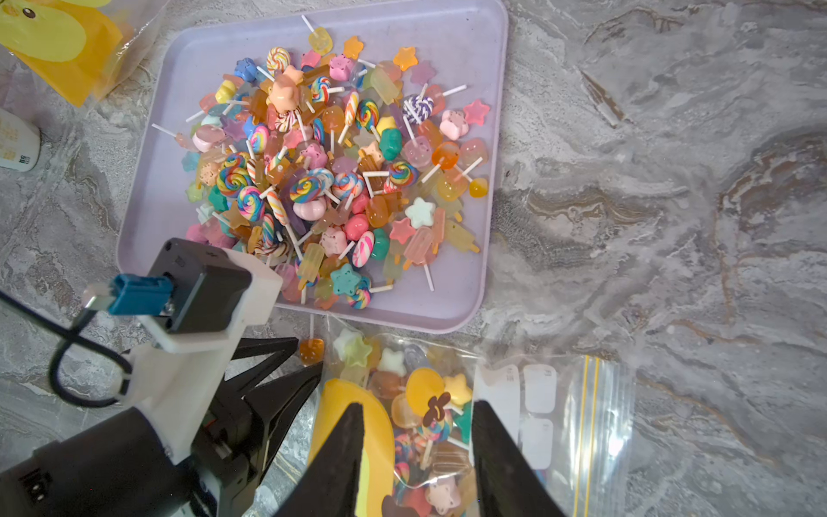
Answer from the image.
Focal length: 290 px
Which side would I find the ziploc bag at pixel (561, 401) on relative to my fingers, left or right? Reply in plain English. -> To center on the ziploc bag at pixel (561, 401), the arm must translate right.
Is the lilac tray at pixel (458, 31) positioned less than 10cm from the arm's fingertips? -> nope
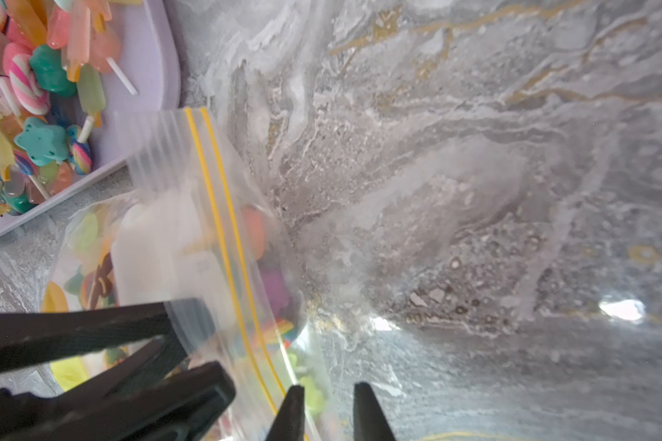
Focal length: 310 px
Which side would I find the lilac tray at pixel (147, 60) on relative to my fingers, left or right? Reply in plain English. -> To center on the lilac tray, the arm must translate left.
